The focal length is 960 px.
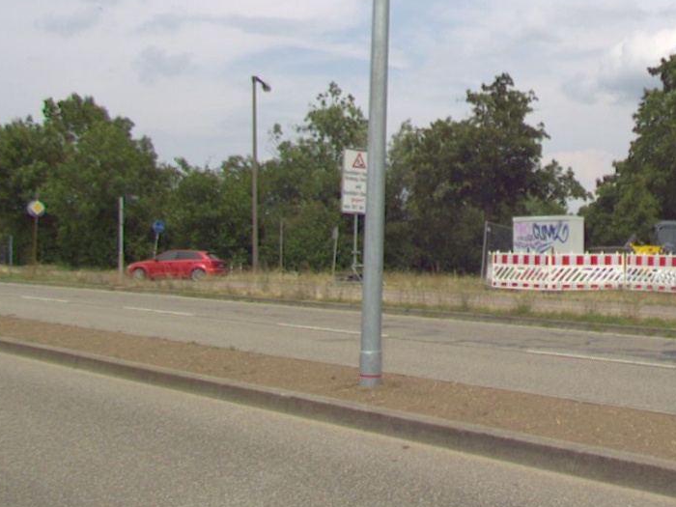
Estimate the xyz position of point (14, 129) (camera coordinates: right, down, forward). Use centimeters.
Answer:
(-1906, -735, 6241)

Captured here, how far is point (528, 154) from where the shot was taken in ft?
151

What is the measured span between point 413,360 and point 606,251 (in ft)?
69.1

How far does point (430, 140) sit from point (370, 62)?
38507mm

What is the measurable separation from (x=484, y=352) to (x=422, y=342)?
71.4 inches

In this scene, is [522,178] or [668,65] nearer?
[668,65]

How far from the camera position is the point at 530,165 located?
48666 mm

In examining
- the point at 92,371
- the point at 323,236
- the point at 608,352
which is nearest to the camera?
the point at 92,371

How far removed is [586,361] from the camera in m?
11.6

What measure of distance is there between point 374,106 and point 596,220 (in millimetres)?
67050

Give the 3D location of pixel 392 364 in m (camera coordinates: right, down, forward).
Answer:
(0.67, 1.28, 11.58)

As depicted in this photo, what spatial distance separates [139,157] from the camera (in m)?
64.2

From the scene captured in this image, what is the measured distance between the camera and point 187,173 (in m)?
53.1

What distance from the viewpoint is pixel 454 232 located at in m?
55.2

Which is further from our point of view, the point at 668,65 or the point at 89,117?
the point at 89,117

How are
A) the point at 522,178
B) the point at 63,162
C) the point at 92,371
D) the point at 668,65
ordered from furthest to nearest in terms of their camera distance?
the point at 63,162
the point at 522,178
the point at 668,65
the point at 92,371

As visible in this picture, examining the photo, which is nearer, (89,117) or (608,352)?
(608,352)

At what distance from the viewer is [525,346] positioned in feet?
46.3

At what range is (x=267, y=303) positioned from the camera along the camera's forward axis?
25.1 meters

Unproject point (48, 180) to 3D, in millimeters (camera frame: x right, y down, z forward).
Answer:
(-16076, -4121, 58680)

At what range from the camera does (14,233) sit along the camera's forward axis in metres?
61.6

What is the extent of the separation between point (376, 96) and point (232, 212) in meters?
45.3

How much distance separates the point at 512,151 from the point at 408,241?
488 inches
